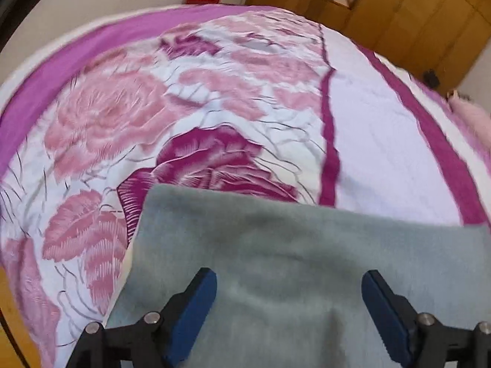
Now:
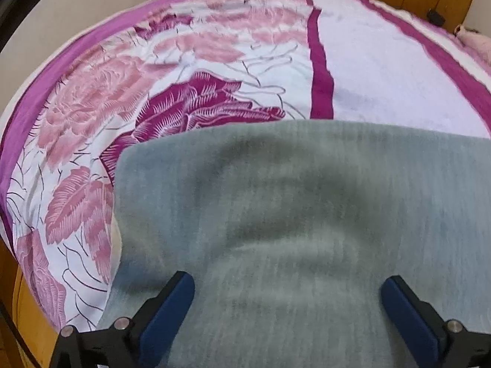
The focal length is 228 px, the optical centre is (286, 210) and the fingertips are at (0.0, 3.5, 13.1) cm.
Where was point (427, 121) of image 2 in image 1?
[410, 210]
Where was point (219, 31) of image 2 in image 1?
[243, 76]
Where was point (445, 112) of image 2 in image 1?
[425, 198]
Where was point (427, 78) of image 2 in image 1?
[416, 161]
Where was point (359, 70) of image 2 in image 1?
[361, 153]
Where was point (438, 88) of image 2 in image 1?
[424, 170]
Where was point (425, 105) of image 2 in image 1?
[410, 192]
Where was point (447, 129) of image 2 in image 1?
[424, 217]
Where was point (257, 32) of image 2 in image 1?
[278, 88]
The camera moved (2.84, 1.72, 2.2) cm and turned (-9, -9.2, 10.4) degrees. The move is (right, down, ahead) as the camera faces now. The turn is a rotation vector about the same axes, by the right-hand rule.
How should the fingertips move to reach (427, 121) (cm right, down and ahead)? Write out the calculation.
Match in image 1: (410, 210)
Lens distortion: too large to triangulate
Depth ≈ 14.8 cm
Right of the camera ≈ 11.5 cm
Down from the camera ≈ -7.2 cm
Offset = (right, down, depth) - fingertips = (11.5, -7.2, 14.8) - (0.0, 3.5, 13.1) = (11.5, -10.7, 1.7) cm
Is that point where the fingertips would close? no
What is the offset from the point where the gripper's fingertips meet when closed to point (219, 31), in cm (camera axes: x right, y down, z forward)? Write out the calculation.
Match in image 1: (243, 76)
Lens distortion: too large to triangulate
Depth ≈ 18.1 cm
Right of the camera ≈ -7.3 cm
Down from the camera ≈ -19.4 cm
Offset = (right, down, depth) - fingertips = (-7.3, -19.4, 18.1) - (0.0, 3.5, 13.1) = (-7.3, -22.9, 5.0) cm
Is that point where the fingertips would close? no
